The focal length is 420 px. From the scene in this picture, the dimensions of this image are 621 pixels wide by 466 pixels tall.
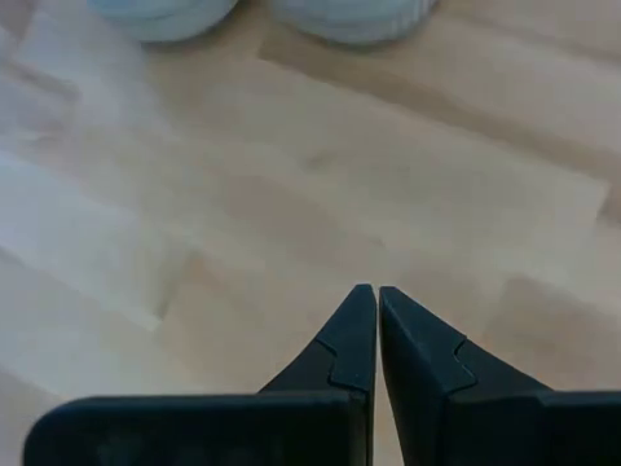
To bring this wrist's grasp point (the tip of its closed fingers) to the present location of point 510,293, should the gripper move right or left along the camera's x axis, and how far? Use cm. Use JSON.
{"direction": "right", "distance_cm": 5.4}

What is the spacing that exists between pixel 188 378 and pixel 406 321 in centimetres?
13.0

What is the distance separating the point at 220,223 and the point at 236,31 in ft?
0.292

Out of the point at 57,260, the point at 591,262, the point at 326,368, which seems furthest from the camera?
the point at 57,260

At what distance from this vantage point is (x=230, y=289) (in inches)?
7.15

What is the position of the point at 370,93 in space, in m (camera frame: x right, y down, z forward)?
(0.025, -0.058, 0.175)

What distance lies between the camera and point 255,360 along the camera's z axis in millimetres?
174

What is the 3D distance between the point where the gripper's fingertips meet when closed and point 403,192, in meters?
0.070

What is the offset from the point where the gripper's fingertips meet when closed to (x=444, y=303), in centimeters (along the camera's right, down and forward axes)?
(3.1, 0.8, 4.9)

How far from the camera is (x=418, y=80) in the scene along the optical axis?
16.9cm

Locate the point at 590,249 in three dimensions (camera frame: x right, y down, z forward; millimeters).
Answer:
(102, 6, 144)

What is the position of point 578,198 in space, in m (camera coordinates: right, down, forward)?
(0.100, -0.013, 0.147)

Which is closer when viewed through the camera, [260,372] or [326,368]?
[326,368]

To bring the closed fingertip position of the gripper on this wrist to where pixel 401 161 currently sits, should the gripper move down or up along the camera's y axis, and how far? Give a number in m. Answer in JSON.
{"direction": "up", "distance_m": 0.048}

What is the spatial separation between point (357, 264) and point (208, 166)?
0.080 m

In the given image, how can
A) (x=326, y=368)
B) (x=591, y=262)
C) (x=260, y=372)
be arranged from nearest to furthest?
(x=326, y=368) < (x=591, y=262) < (x=260, y=372)

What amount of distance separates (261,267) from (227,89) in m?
0.082

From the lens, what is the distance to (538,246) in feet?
0.490

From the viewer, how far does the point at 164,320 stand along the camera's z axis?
18.8 cm

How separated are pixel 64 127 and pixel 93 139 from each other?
1.9 centimetres

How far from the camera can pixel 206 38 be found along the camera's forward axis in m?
0.200

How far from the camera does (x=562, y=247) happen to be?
14.7 cm

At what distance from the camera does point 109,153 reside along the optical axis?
20.8 cm

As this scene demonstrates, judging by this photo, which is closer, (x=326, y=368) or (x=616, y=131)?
(x=326, y=368)

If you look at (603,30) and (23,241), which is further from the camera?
(23,241)

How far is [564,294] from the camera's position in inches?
5.71

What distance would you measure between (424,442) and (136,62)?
21.0 centimetres
